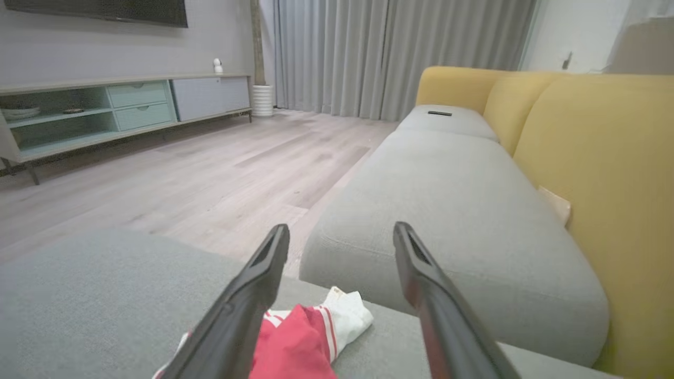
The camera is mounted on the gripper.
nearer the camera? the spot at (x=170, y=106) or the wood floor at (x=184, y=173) The wood floor at (x=184, y=173)
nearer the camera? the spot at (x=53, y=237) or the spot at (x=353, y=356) The spot at (x=353, y=356)
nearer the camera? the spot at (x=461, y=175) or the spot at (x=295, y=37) The spot at (x=461, y=175)
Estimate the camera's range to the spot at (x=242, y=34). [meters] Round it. Approx. 2.9m
